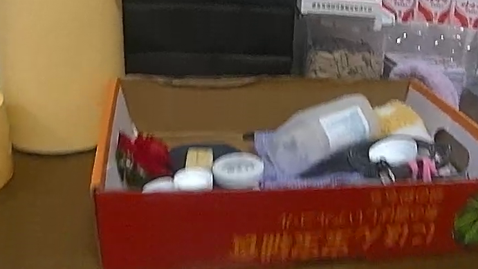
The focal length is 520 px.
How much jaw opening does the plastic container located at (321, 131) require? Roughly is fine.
Looks like 0.04m.

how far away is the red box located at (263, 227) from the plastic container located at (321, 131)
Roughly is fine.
approx 0.11m

